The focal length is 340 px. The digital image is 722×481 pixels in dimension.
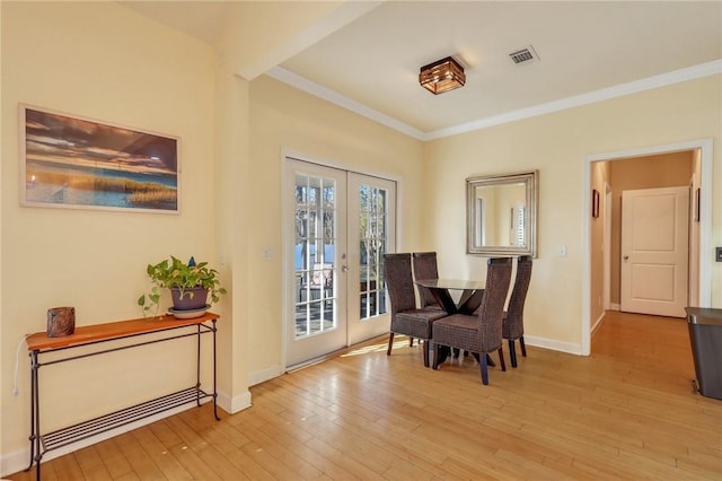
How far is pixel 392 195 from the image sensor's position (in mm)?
4426

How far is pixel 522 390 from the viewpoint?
2.78 m

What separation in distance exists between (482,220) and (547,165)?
95 cm

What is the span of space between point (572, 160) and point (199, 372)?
4.06 metres

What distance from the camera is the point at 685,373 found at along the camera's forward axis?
309cm

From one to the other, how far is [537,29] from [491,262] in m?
1.72

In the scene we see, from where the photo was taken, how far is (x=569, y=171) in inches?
145

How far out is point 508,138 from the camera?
4086 mm

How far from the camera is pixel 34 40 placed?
1.90 metres

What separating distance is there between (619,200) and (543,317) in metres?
3.28

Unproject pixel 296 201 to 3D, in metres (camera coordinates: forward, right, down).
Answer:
(3.24, -0.61, -0.37)

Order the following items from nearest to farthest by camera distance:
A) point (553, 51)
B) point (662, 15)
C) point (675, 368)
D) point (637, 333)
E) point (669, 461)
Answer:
1. point (669, 461)
2. point (662, 15)
3. point (553, 51)
4. point (675, 368)
5. point (637, 333)

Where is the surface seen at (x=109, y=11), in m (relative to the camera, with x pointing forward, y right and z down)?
(2.14, -1.57, -1.43)

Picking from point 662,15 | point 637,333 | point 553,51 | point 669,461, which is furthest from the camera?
point 637,333

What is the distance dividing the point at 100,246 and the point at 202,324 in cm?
84

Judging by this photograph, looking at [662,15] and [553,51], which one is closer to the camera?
[662,15]

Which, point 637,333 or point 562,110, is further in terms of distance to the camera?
point 637,333

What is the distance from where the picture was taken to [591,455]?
1.95 meters

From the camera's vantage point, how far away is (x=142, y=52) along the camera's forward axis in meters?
2.28

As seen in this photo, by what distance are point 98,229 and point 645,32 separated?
395 cm

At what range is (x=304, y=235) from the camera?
3.33 m

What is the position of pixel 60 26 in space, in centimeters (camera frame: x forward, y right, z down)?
(197, -173, -123)
